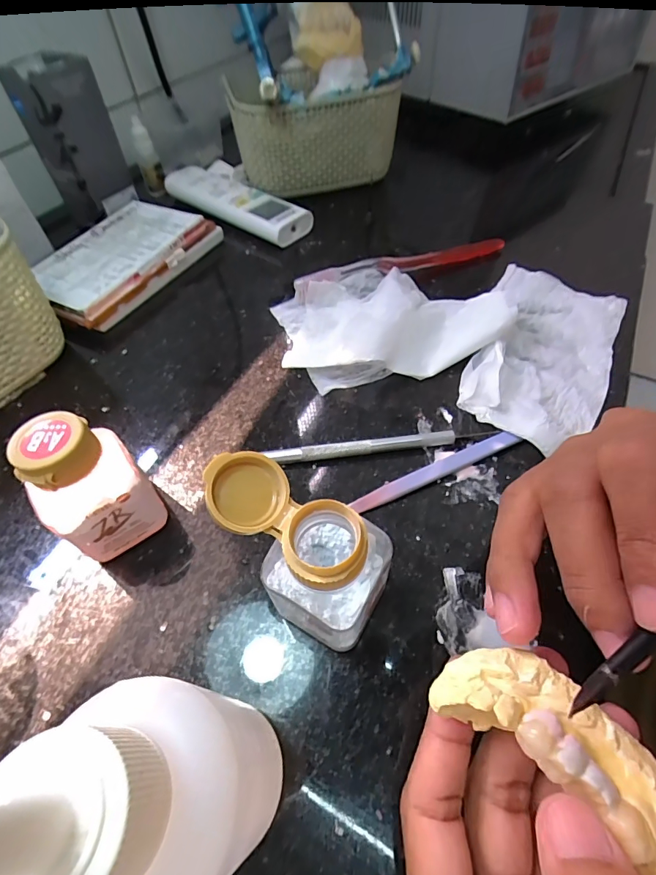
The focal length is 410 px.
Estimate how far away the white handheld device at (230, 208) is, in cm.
41.1
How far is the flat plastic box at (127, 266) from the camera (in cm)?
35.2
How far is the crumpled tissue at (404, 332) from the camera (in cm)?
28.8
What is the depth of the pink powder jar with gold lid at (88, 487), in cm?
18.9
